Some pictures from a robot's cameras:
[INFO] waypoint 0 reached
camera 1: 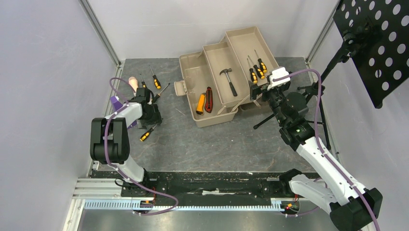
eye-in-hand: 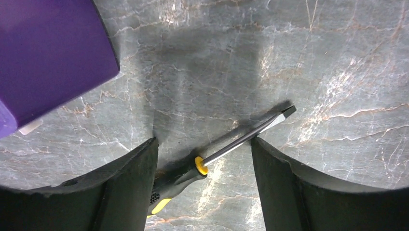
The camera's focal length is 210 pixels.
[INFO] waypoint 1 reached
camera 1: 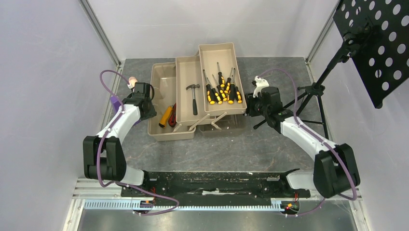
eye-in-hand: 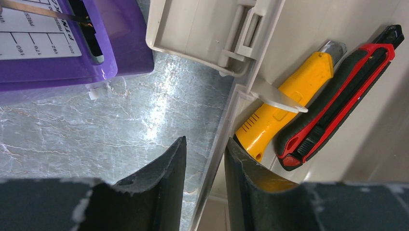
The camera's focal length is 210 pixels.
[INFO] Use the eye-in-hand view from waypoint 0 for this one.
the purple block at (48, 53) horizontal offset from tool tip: Left: 6 centimetres
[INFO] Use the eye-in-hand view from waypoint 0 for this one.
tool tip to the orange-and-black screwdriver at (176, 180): 3 centimetres
